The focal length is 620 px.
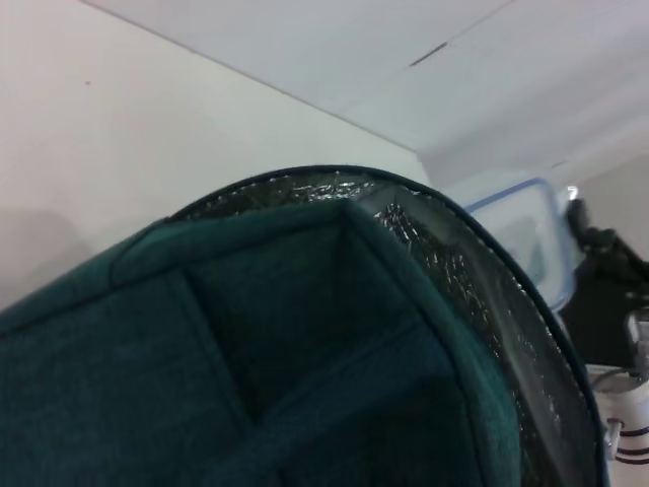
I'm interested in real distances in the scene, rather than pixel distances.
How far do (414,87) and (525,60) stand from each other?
0.450 ft

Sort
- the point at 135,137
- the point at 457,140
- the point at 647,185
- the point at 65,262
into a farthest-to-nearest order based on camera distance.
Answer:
1. the point at 647,185
2. the point at 457,140
3. the point at 135,137
4. the point at 65,262

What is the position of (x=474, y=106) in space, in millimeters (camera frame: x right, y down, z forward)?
(200, -180, 795)

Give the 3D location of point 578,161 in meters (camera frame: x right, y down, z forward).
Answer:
(0.529, -0.172, 1.266)

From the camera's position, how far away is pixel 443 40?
0.609 meters

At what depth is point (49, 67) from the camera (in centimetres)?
37.4

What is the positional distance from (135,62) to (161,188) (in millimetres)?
102

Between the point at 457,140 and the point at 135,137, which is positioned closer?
the point at 135,137

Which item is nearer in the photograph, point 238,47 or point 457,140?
point 238,47

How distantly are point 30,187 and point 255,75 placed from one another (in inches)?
11.32

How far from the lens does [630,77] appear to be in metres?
0.884

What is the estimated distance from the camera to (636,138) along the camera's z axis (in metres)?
1.247

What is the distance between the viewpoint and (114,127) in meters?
0.399

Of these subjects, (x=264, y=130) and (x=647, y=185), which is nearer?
(x=264, y=130)

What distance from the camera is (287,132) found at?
0.596m

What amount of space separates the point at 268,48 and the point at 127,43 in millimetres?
128

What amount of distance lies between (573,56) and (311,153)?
14.18 inches

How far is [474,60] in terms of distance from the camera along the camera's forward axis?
67.1 cm

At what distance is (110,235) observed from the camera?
1.176 ft

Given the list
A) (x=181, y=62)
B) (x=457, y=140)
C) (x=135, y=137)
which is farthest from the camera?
(x=457, y=140)

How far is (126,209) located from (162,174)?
0.170ft

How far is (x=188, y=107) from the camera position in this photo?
0.477 metres

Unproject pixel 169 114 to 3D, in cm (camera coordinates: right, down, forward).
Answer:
(-10.8, -9.7, 45.4)
